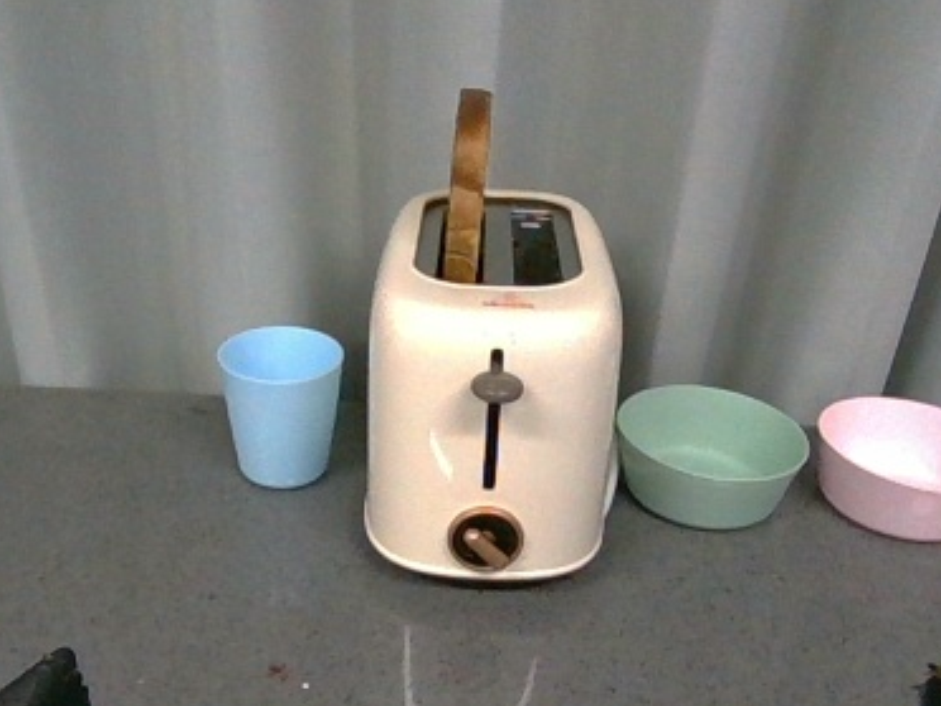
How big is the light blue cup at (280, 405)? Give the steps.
Actual size ≈ 10.6 cm
Endpoints: (280, 327), (280, 487)
Apparent size = 487 - 327 = 160 px
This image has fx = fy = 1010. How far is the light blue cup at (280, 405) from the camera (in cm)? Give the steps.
Depth = focal length * actual size / apparent size = 1010 * 10.6 / 160 = 66.9 cm
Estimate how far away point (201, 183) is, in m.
0.673
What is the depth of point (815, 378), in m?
0.702
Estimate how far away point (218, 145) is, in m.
0.645
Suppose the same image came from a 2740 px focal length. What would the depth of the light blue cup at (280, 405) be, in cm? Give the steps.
Depth = focal length * actual size / apparent size = 2740 * 10.6 / 160 = 181.5 cm
